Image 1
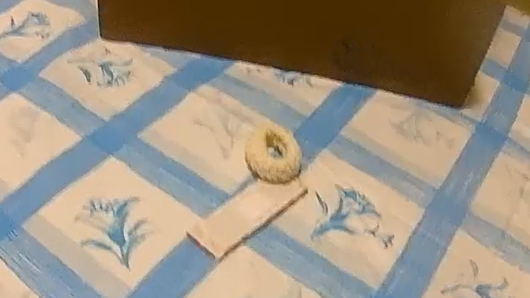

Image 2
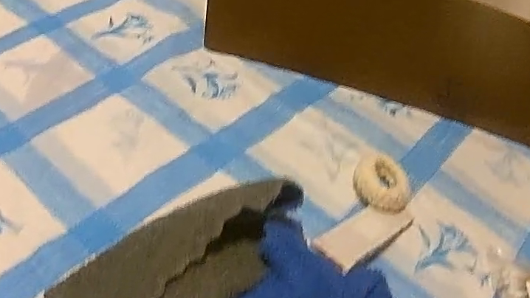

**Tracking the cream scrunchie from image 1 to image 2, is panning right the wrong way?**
No.

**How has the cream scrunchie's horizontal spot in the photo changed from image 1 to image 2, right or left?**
Right.

